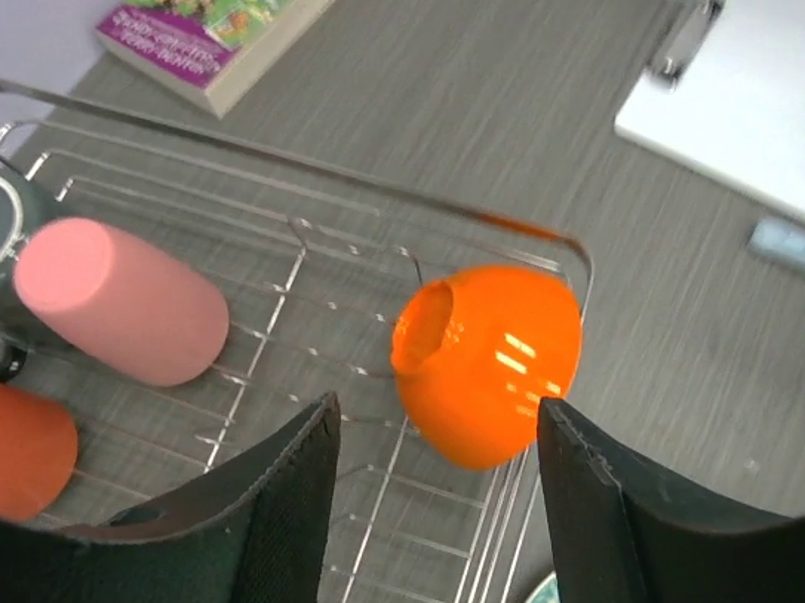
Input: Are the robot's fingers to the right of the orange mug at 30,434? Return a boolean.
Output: True
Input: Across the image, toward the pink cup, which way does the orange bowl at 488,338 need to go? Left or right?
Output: Left
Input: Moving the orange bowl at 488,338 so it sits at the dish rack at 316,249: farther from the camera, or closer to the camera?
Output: Farther
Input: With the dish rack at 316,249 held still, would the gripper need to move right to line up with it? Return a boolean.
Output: False
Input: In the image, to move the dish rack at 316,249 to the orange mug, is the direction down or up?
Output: Down
